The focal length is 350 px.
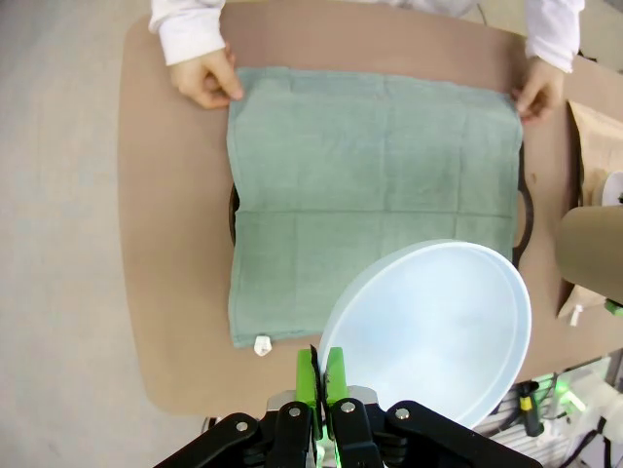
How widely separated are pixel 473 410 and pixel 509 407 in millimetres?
699

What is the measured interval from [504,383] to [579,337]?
53.4 cm

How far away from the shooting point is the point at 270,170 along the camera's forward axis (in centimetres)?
42.6

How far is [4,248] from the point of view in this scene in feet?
3.96

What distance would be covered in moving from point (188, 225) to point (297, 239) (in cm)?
14.2

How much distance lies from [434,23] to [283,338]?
499mm

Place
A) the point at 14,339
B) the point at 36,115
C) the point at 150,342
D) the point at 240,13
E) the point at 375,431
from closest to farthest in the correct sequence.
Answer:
the point at 375,431
the point at 240,13
the point at 150,342
the point at 36,115
the point at 14,339

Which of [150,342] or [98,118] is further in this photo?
[98,118]

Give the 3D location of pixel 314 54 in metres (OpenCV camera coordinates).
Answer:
(0.006, -0.243, 0.420)

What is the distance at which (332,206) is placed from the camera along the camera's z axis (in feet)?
1.46

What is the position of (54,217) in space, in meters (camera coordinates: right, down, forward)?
(-1.084, -0.095, 1.220)

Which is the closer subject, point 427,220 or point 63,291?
point 427,220

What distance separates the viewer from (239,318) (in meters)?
0.45

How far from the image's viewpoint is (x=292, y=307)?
17.76 inches

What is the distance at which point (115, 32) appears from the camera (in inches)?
44.82

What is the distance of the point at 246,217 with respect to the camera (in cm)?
42.9

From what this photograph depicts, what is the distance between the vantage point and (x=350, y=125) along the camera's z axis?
0.43 meters
